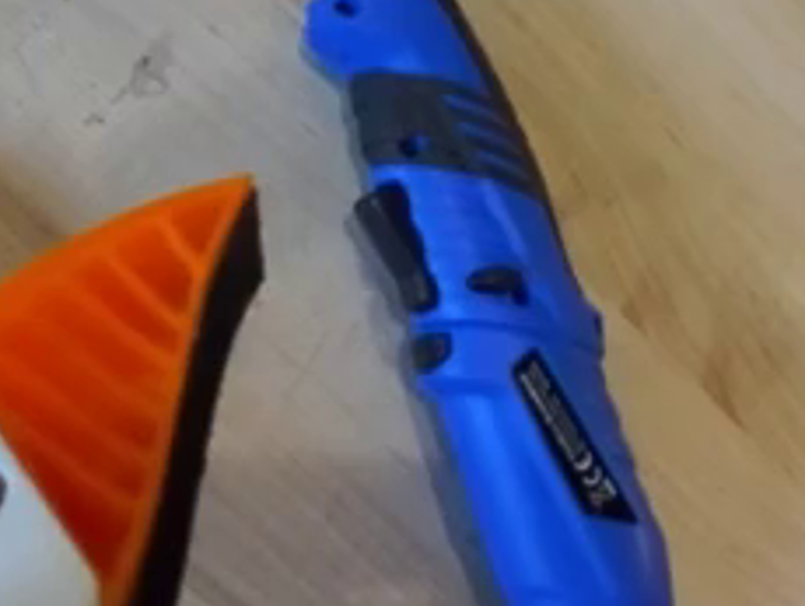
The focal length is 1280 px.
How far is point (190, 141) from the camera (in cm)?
34.7
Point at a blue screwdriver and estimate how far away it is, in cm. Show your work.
Position in the image: (495, 359)
Opposite edges: (410, 392), (604, 335)
Size in the image = sqrt((604 - 410)^2 + (392 - 335)^2) = 202 px
Real size ≈ 5.4 cm
Distance = focal length * real size / size in the image = 1280 * 5.4 / 202 = 34.2 cm
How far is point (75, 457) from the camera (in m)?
0.12
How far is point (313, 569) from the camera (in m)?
0.34
